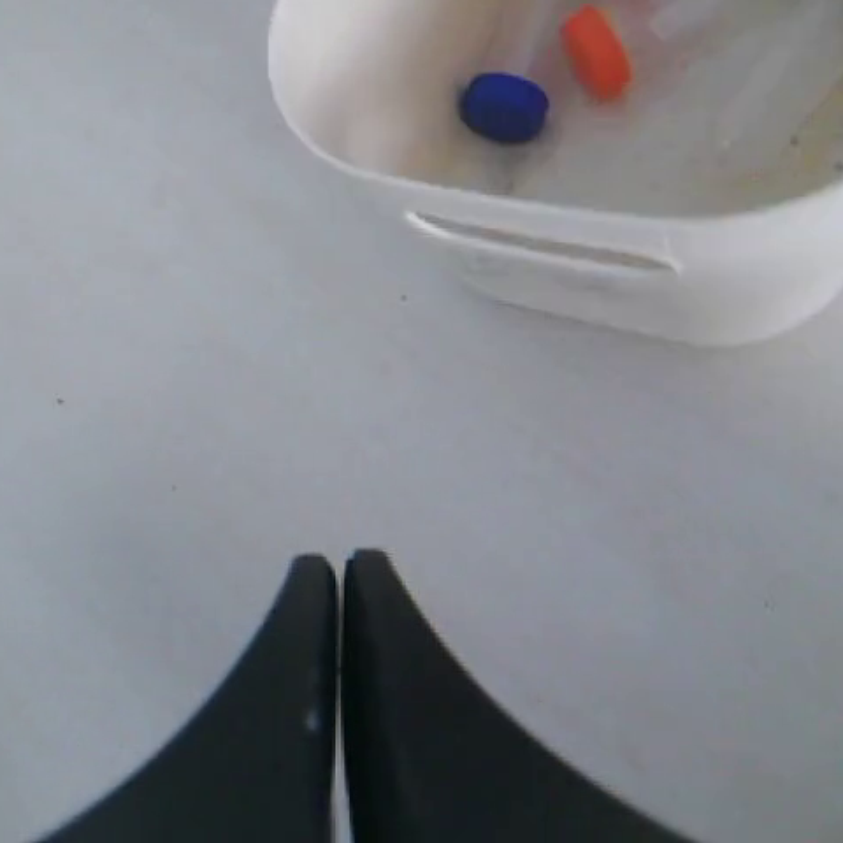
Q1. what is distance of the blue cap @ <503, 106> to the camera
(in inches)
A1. 14 inches

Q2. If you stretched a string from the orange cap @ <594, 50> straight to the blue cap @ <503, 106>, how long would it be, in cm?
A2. 4 centimeters

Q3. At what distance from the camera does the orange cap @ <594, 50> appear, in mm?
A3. 348 millimeters

